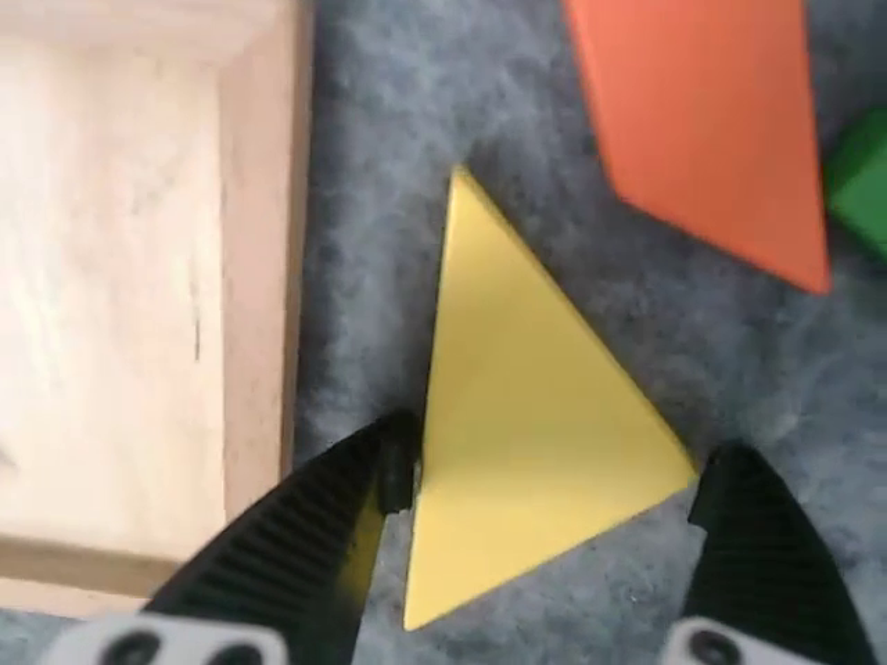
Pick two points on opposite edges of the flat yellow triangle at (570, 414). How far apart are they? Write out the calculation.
Real size ≈ 4.3 cm
Edges: (428, 398), (668, 426)
Size in the image = √((668 − 428)² + (426 − 398)²) = 242 px
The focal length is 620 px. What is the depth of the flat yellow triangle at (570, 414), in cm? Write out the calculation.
Distance from the camera = focal length × real size ÷ size in the image = 620 × 4.3 ÷ 242 = 11.0 cm
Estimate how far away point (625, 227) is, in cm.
9.7
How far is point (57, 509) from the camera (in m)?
0.13
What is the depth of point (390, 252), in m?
0.10
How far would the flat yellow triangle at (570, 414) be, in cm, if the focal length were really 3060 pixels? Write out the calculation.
Distance from the camera = focal length × real size ÷ size in the image = 3060 × 4.3 ÷ 242 = 54.4 cm
